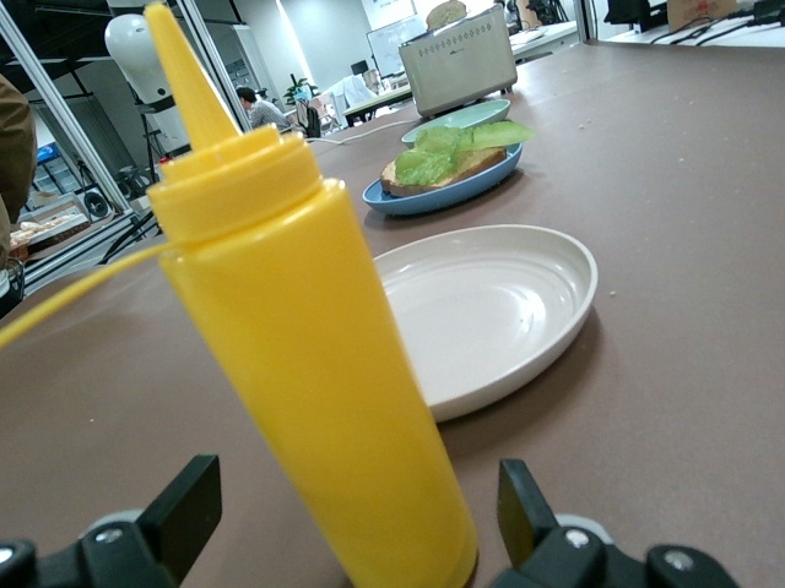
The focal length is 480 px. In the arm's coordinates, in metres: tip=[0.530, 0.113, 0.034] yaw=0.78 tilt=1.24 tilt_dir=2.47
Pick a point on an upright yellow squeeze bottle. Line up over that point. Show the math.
Upright yellow squeeze bottle: pixel (307, 343)
Spot straight below the gripper: (403, 537)
Offset right in the image ≈ 0.016 m (as if seen from straight overhead; perspective puts the point's pixel left of the landing spot)
Offset up in the image ≈ -0.032 m (as if seen from straight overhead; perspective puts the point's pixel above the landing spot)
Image right, in the arm's axes = (cos(yaw), sin(yaw)) = (cos(0.78), sin(0.78)) = (0.711, 0.703)
Image up, in the arm's axes = (-sin(yaw), cos(yaw)) = (-0.703, 0.711)
Move = offset right × image right + offset up × image up = 0.016 × (0.711, 0.703) + (-0.032) × (-0.703, 0.711) = (0.034, -0.012) m
Goal = tip + move = (0.530, 0.113) + (0.034, -0.012) = (0.564, 0.101) m
Length of the move = √(0.034² + (-0.012)²) = 0.036 m
Lined up before the move (within 0.02 m)? 0.036 ≥ 0.02, so no
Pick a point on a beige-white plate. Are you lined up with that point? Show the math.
Beige-white plate: pixel (491, 306)
Spot straight below the gripper: (403, 537)
Offset right in the image ≈ 0.064 m
Offset up in the image ≈ 0.138 m
Image right, in the arm's axes = (cos(yaw), sin(yaw)) = (cos(0.78), sin(0.78)) = (0.711, 0.703)
Image up, in the arm's axes = (-sin(yaw), cos(yaw)) = (-0.703, 0.711)
Move = offset right × image right + offset up × image up = 0.064 × (0.711, 0.703) + 0.138 × (-0.703, 0.711) = (-0.052, 0.143) m
Goal = tip + move = (0.530, 0.113) + (-0.052, 0.143) = (0.478, 0.256) m
Length of the move = √((-0.052)² + 0.143²) = 0.152 m
Lined up (within 0.02 m)? 0.152 ≥ 0.02, so no
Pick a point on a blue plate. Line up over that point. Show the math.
Blue plate: pixel (431, 197)
Spot straight below the gripper: (403, 537)
Offset right in the image ≈ 0.049 m
Offset up in the image ≈ 0.371 m
Image right, in the arm's axes = (cos(yaw), sin(yaw)) = (cos(0.78), sin(0.78)) = (0.711, 0.703)
Image up, in the arm's axes = (-sin(yaw), cos(yaw)) = (-0.703, 0.711)
Move = offset right × image right + offset up × image up = 0.049 × (0.711, 0.703) + 0.371 × (-0.703, 0.711) = (-0.226, 0.298) m
Goal = tip + move = (0.530, 0.113) + (-0.226, 0.298) = (0.304, 0.411) m
Length of the move = √((-0.226)² + 0.298²) = 0.374 m
Lined up before the move (within 0.02 m)? 0.374 ≥ 0.02, so no
